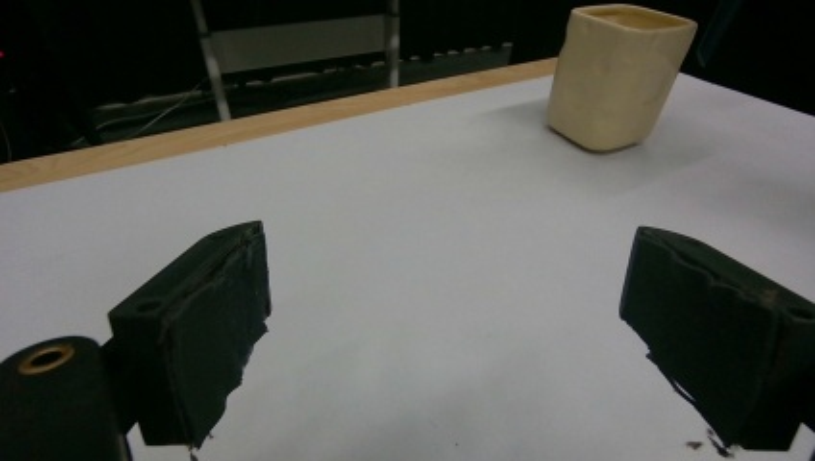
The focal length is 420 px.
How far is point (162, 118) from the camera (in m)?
1.78
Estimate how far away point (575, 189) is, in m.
0.35
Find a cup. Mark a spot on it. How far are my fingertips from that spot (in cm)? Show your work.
Where the fingertips would meet: at (443, 258), depth ≈ 11.4 cm
Cup: at (627, 45), depth ≈ 32.9 cm
Forward = object depth - fingertip depth = 32.9 - 11.4 = 21.5 cm
Right of the fingertips ≈ 16.5 cm
Down from the fingertips ≈ -15.5 cm
Straight-line distance = sqrt(forward^2 + right^2 + down^2) = sqrt(21.5^2 + 16.5^2 + (-15.5)^2) = 31.2 cm
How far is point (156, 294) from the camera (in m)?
0.07
